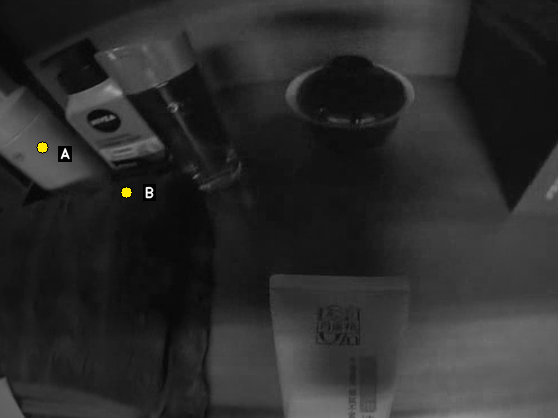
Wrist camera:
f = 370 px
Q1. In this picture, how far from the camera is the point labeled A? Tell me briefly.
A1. 20.7 centimeters.

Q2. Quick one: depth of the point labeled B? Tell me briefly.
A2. Its depth is about 18.5 centimeters.

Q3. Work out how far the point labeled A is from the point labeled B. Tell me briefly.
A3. Just about 9.1 centimeters.

